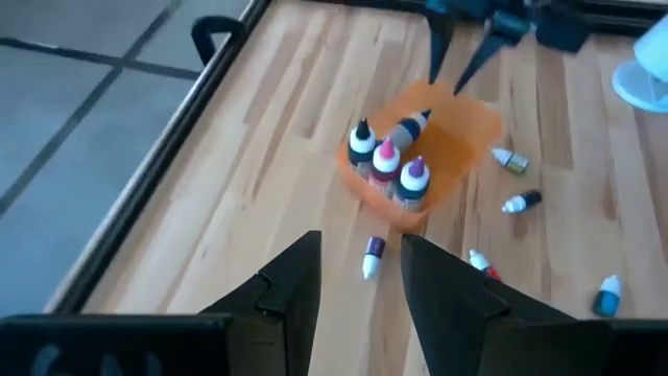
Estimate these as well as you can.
> Should a stitched panorama frame go on the right or left edge to reveal more space on the bottle at [411, 187]'s side of the gripper?
right
> In the unaltered camera image, is the bottle at [411, 187] to the left or right of the gripper?
right
